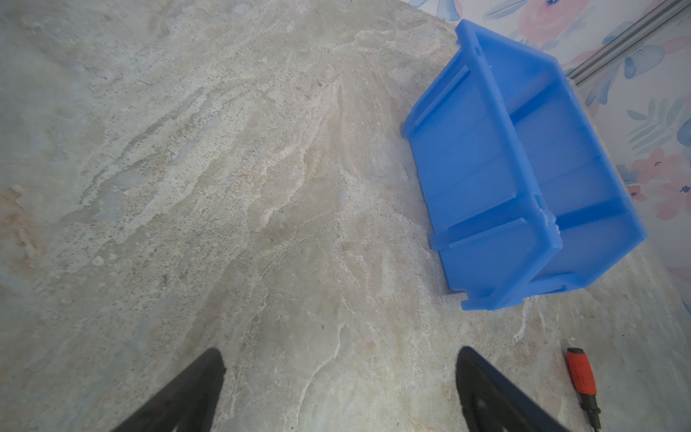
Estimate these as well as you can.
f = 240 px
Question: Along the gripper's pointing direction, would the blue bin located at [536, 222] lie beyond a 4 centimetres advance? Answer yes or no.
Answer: yes

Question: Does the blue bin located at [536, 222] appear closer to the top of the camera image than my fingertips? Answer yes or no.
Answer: Yes.

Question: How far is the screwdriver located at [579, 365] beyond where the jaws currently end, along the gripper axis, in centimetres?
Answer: 11.1 centimetres ahead.

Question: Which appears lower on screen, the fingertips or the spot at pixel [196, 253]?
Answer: The fingertips are lower in the image.

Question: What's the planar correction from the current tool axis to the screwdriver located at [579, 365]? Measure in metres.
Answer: The gripper should go 0.273 metres to the right and 0.172 metres down.

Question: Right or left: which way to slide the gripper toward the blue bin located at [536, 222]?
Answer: Right for the blue bin located at [536, 222].

